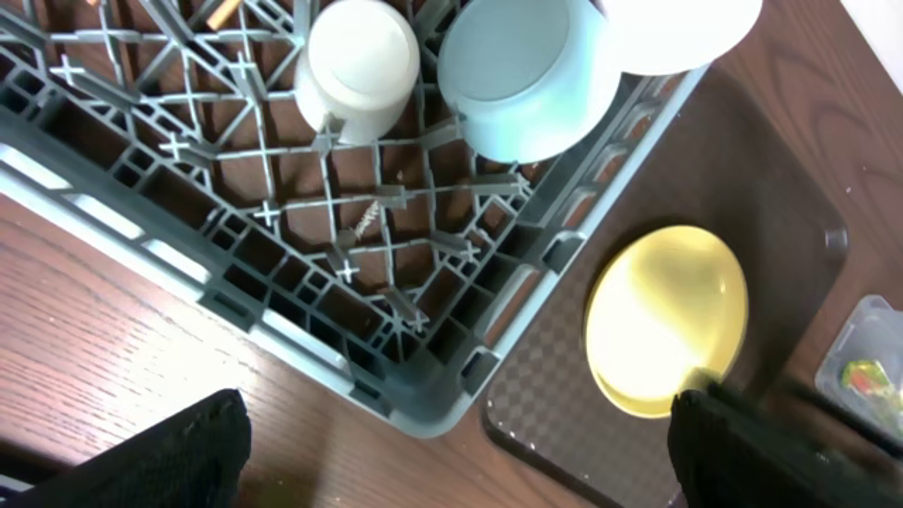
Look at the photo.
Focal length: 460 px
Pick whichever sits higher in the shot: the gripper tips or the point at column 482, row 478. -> The gripper tips are higher in the shot.
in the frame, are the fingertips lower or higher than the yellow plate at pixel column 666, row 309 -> In the frame, the fingertips appear lower than the yellow plate at pixel column 666, row 309.
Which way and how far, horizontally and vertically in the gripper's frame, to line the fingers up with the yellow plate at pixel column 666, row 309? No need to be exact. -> It's 21 cm right and 17 cm down in the gripper's frame.
